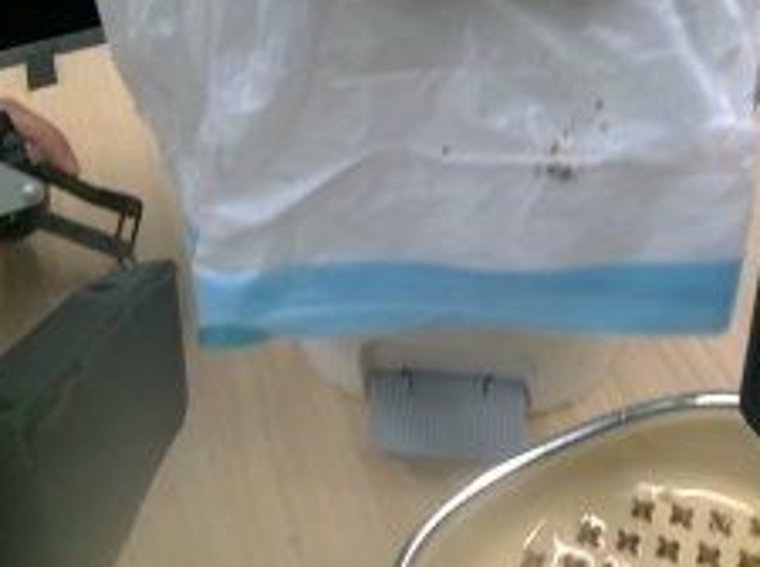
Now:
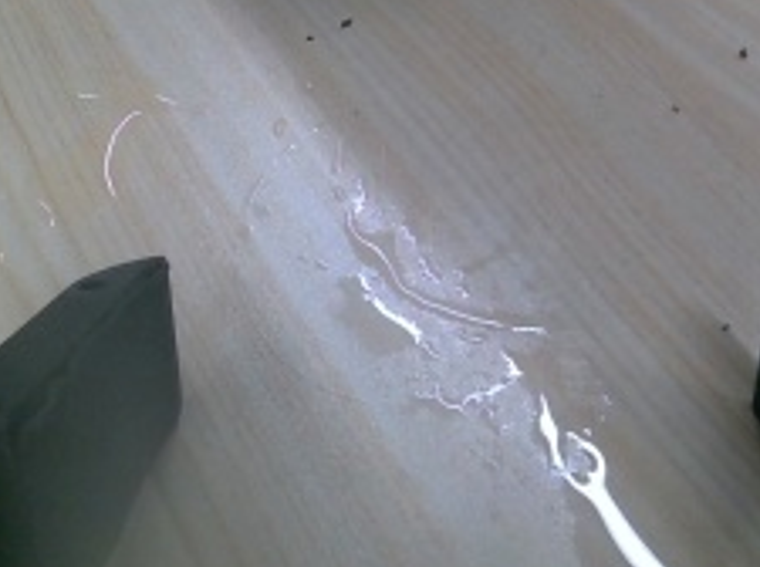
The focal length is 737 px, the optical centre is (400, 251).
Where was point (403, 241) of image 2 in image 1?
out of view
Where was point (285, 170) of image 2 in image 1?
out of view
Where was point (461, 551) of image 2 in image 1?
out of view
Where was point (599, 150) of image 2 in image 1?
out of view
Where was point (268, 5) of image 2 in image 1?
out of view
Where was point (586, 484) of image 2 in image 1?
out of view
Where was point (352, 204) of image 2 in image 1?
out of view
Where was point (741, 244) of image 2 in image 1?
out of view
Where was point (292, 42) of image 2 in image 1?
out of view
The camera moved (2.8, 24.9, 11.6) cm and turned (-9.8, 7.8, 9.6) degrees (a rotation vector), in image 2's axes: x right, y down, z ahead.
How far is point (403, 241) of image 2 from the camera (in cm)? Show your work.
Match in image 1: out of view, so can't triangulate
Estimated depth ~ 11.5 cm
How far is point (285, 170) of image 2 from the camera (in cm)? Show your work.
Match in image 1: out of view, so can't triangulate
Estimated depth ~ 12.2 cm
